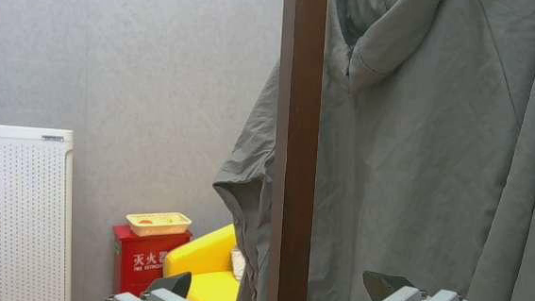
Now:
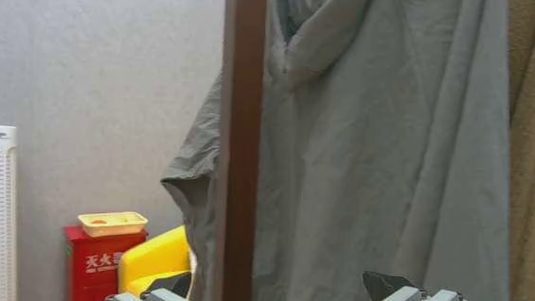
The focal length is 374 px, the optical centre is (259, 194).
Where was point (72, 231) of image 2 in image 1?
[120, 230]
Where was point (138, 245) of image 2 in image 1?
[182, 245]
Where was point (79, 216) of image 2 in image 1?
[127, 216]
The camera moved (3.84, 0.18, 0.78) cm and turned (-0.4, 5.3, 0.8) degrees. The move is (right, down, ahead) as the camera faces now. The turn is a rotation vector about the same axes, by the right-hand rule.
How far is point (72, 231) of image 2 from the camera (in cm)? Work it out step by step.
In image 1: (120, 230)
Lens distortion: small
Corrected for the turn = (120, 230) rotated by (0.4, -5.3, -0.8) degrees = (80, 231)
Parallax in x = 80 - 72 = 8 px, too small to triangulate
Estimated depth ~ 168.0 cm
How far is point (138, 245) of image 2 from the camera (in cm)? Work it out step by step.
In image 1: (182, 245)
Lens distortion: small
Corrected for the turn = (182, 245) rotated by (0.4, -5.3, -0.8) degrees = (146, 245)
Parallax in x = 146 - 138 = 8 px, too small to triangulate
Estimated depth ~ 169.8 cm
